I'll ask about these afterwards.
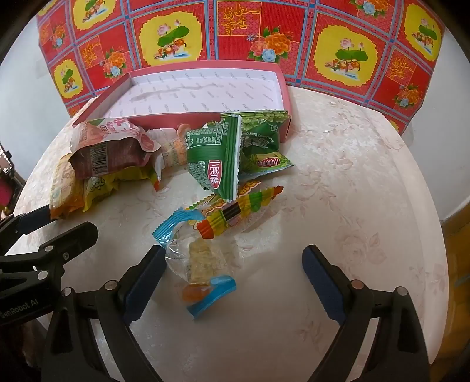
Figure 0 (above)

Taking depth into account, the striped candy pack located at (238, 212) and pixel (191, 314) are 2.9 inches apart.
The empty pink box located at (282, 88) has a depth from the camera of 7.7 inches.
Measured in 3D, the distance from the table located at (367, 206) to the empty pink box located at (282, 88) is 6.7 inches.
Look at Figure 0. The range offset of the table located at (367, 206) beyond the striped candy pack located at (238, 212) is 1.6 inches.
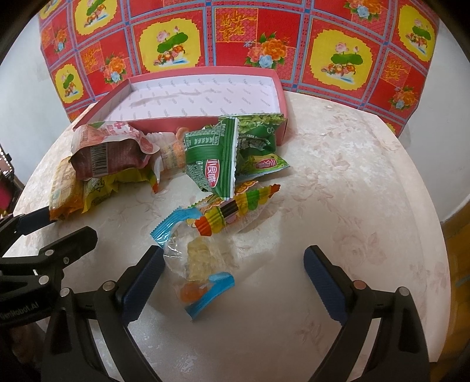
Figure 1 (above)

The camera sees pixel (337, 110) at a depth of 9.3 inches.
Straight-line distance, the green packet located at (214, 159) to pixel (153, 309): 4.1 inches.
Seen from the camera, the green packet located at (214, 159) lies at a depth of 3.9 inches.
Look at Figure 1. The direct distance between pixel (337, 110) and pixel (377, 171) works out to 5.3 inches.
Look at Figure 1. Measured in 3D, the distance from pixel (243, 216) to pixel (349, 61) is 12.5 inches.
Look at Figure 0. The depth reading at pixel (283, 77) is 7.8 inches.
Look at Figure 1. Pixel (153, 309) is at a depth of 3.7 inches.
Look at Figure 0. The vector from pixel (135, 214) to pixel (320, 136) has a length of 8.1 inches.
